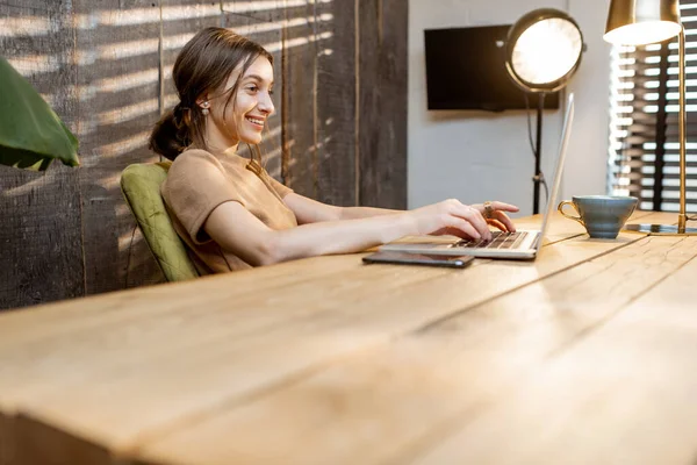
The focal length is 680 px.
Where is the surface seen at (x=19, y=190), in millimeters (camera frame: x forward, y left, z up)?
(1729, 836, 108)

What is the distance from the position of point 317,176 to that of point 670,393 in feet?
8.11

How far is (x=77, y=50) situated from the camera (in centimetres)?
187

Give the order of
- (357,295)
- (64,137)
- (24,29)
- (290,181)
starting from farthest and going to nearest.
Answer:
(290,181), (24,29), (64,137), (357,295)

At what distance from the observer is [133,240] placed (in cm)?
206

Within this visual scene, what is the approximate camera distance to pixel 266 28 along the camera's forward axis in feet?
8.51

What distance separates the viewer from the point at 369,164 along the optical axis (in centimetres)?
329

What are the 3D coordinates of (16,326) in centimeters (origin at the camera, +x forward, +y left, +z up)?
(66, 32, -9)

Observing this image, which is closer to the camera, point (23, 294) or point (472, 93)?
point (23, 294)

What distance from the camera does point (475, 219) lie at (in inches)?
52.8

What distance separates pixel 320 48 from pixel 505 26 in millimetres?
877

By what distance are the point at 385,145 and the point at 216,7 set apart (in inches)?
50.3

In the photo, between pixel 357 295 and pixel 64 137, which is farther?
pixel 64 137

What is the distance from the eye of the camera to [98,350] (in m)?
0.58

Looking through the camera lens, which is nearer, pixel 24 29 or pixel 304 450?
pixel 304 450

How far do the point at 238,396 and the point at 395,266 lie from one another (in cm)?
64

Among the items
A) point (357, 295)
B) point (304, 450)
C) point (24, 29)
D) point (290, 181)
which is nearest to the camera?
point (304, 450)

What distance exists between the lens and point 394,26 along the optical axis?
134 inches

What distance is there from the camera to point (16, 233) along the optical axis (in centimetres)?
173

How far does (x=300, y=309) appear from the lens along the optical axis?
751mm

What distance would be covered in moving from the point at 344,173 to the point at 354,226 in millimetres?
1779

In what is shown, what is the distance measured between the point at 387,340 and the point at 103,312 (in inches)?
12.5

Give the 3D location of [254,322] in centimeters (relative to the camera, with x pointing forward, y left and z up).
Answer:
(68, 9, -9)
